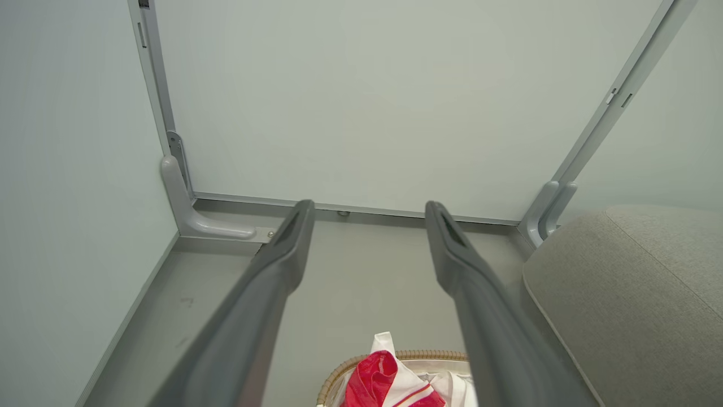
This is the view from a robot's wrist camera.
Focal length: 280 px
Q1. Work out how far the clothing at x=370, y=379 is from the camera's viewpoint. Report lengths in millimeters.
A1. 338 millimeters

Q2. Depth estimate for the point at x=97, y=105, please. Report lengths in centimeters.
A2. 31.9 centimeters

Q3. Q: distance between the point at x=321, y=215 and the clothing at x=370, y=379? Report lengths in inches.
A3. 20.7 inches

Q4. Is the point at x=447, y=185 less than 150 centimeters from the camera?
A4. yes

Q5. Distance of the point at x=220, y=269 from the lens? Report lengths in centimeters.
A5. 61.5 centimeters

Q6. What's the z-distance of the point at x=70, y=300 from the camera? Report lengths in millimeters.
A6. 305 millimeters

